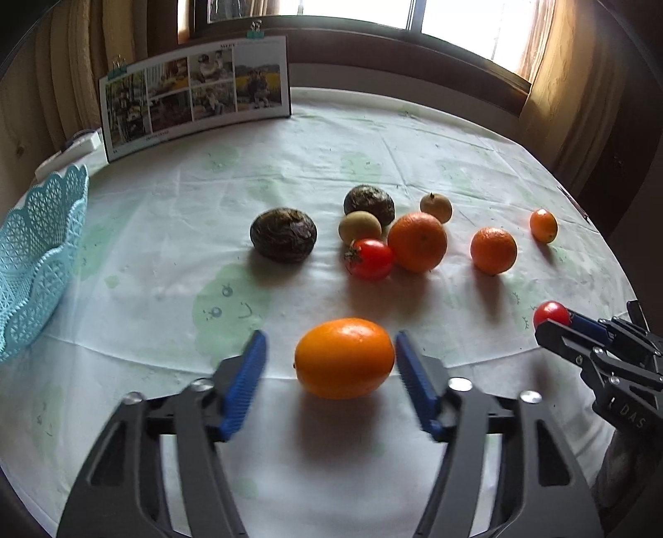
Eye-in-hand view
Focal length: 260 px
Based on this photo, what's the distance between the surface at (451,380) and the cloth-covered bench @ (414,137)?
360 millimetres
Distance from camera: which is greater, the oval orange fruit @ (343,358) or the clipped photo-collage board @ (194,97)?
the clipped photo-collage board
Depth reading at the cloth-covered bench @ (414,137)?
330 millimetres
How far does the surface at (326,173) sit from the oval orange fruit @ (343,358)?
190 millimetres
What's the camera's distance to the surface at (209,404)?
66 millimetres
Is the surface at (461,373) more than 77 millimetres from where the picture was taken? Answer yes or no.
yes
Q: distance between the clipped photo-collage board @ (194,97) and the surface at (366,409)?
403 millimetres
